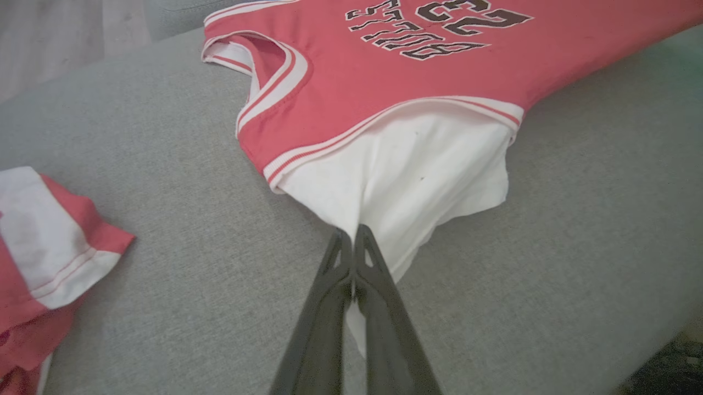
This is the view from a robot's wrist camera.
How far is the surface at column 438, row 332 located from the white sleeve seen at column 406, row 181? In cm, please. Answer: about 8.9 cm
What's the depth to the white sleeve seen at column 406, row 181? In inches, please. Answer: about 5.0 in
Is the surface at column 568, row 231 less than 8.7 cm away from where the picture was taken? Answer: no
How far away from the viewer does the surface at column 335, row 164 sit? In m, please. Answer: about 0.131 m
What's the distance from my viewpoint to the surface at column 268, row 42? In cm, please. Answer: about 23.8 cm
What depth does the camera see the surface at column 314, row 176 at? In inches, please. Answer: about 5.1 in
